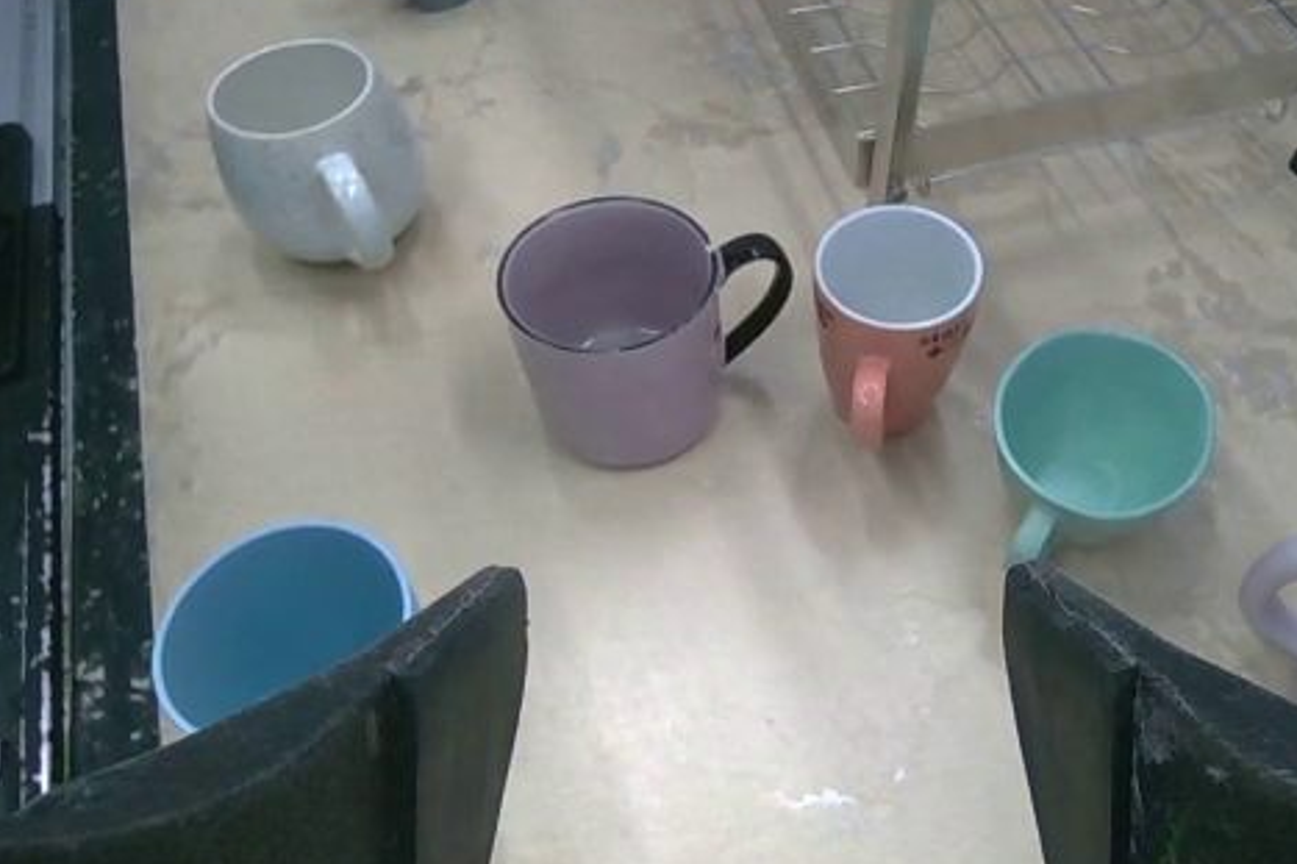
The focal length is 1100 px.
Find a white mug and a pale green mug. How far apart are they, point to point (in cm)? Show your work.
White mug: at (312, 134), depth ≈ 49.5 cm
Pale green mug: at (1101, 412), depth ≈ 47.0 cm
Offset in the image plane ≈ 37.5 cm
Depth offset = 49.5 − 47.0 = 2.5 cm
Total distance = √(offset in the image plane² + depth offset²) = √(37.5² + 2.5²) = 37.6 cm
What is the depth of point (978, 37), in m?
0.68
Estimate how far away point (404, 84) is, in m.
0.66
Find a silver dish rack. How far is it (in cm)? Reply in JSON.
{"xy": [970, 6], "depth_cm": 69.7}
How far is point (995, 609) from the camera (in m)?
0.45
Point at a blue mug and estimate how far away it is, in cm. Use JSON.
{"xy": [298, 593], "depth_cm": 37.1}
